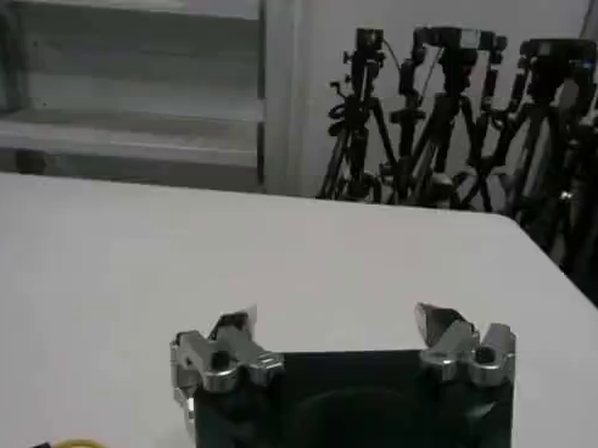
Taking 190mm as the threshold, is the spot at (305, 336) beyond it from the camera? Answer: yes
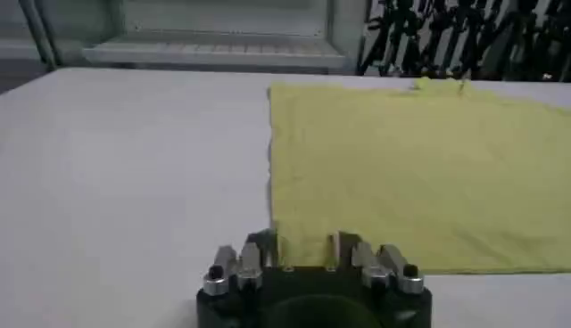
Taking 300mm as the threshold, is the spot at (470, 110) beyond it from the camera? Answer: yes
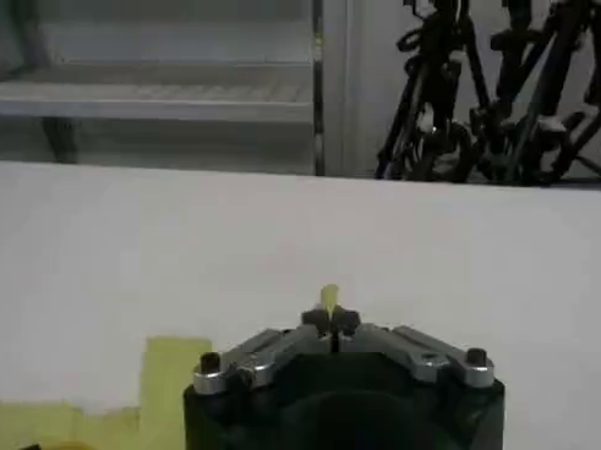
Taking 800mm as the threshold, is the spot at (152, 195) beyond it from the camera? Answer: no
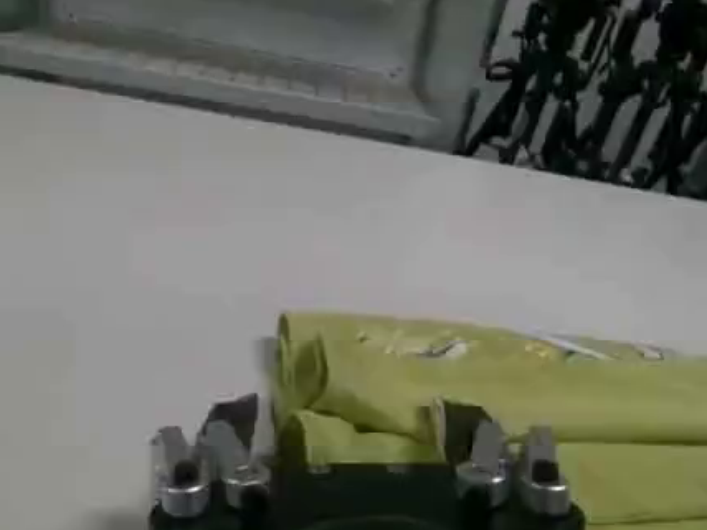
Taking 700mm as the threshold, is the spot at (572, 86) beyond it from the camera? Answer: yes
